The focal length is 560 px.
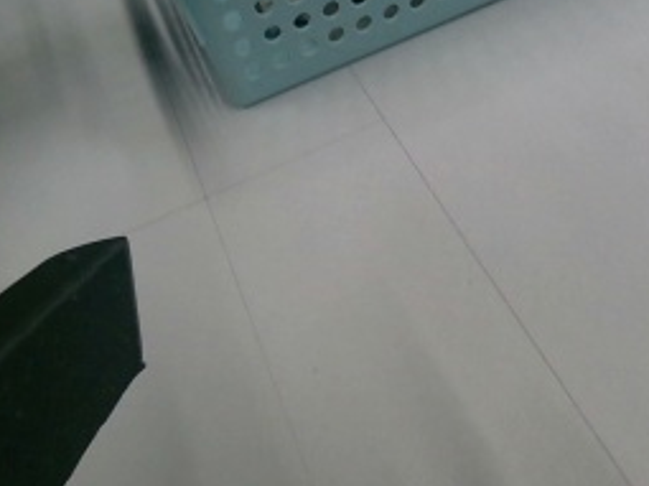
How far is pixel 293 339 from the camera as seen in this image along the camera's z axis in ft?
0.713

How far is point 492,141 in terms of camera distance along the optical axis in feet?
0.806

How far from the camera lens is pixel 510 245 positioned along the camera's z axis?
219 mm

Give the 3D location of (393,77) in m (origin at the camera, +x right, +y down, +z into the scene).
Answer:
(0.035, -0.084, 0.276)

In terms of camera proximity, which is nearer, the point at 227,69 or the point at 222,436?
the point at 222,436

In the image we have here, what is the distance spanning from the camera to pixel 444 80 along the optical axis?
0.269 meters

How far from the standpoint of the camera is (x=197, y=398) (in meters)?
0.214

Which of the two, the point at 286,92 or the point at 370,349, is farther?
the point at 286,92

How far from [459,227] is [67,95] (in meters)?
0.233

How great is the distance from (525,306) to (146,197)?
7.03 inches

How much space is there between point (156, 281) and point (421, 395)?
122 millimetres

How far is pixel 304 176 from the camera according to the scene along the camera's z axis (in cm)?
25.6

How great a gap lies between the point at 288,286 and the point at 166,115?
12.6 cm

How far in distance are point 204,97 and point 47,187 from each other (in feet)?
0.299

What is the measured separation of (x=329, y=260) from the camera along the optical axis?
0.232 m

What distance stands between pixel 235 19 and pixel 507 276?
0.158 meters

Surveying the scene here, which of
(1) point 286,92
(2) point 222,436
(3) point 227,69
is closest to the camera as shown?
(2) point 222,436

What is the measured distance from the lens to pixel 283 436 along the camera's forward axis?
7.87 inches

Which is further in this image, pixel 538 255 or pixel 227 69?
pixel 227 69

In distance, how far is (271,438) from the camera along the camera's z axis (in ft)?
0.658

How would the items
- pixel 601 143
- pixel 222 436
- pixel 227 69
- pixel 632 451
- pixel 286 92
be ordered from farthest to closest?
1. pixel 286 92
2. pixel 227 69
3. pixel 601 143
4. pixel 222 436
5. pixel 632 451

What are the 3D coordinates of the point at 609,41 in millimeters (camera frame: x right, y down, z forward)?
(140, -99, 262)

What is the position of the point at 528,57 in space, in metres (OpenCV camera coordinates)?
(0.101, -0.092, 0.266)
